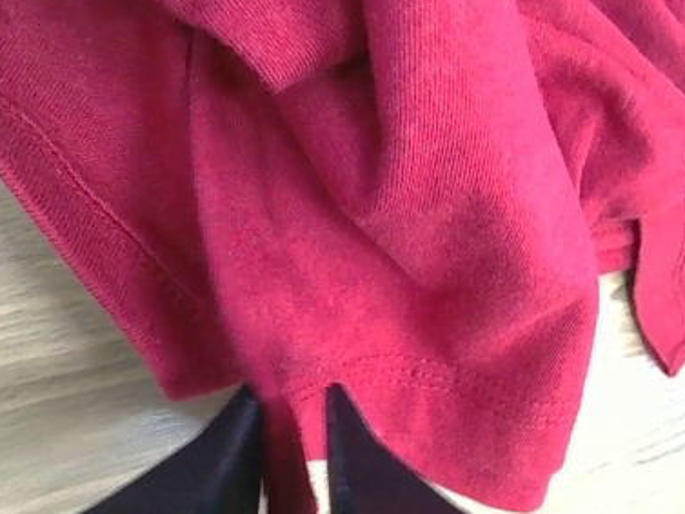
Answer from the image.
### Find the distance between the spot at (602, 128) and the camera.
[a] 177 mm
[b] 324 mm
[c] 591 mm
[a] 177 mm

### Pick the nearer of the spot at (451, 249) and the spot at (411, 416).
[a] the spot at (411, 416)
[b] the spot at (451, 249)
[b] the spot at (451, 249)

### When you look at this picture and think about how far things are from the camera, which would you say is nearer, the spot at (622, 158) or the spot at (93, 262)?
[a] the spot at (93, 262)
[b] the spot at (622, 158)
[a] the spot at (93, 262)

### The spot at (506, 137) is how far from the camera?
[a] 120 mm
[b] 257 mm
[a] 120 mm

### Less than 70 mm from the camera: is that where the spot at (44, 217) is?
[a] No
[b] Yes
[a] No

### What's the distance between the spot at (602, 128) and the spot at (506, 137)?
[a] 128 mm
[b] 68 mm
[b] 68 mm

